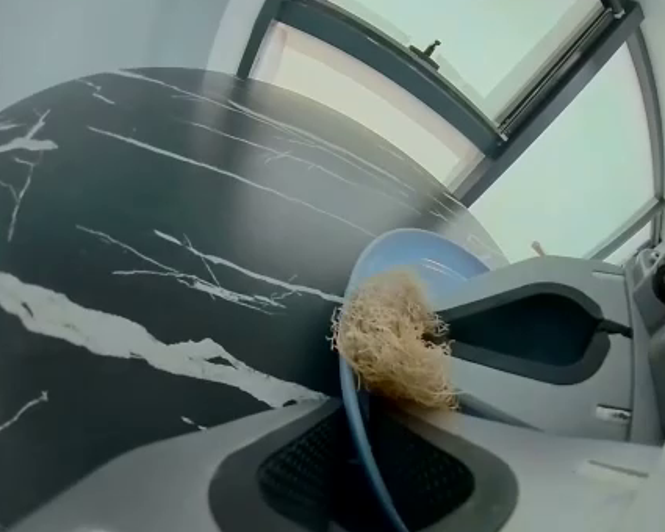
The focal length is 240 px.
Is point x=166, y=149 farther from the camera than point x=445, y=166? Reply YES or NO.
NO
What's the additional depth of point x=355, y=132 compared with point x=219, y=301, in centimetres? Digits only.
32.8
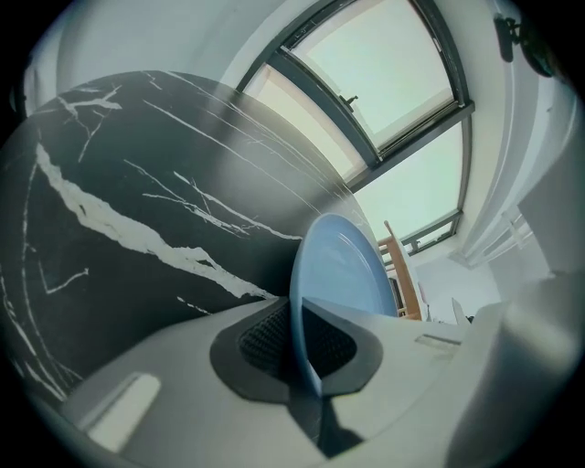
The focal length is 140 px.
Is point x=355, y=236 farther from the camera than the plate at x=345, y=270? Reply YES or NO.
YES
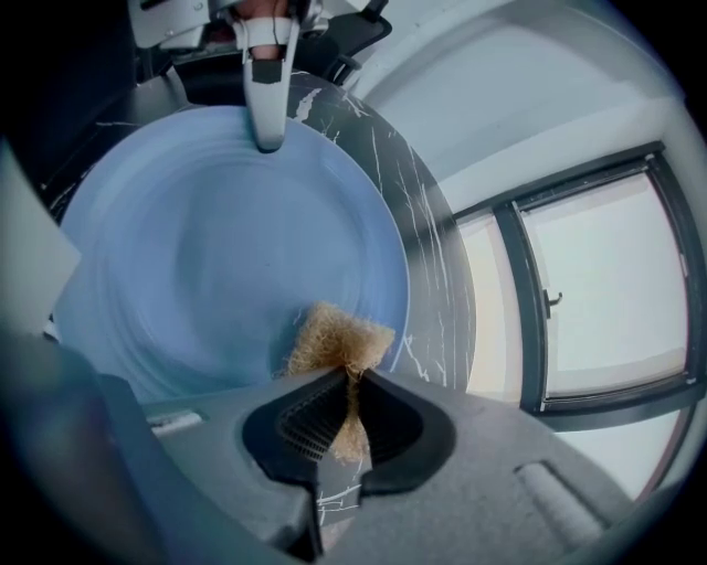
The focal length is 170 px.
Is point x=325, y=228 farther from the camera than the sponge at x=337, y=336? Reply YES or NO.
YES
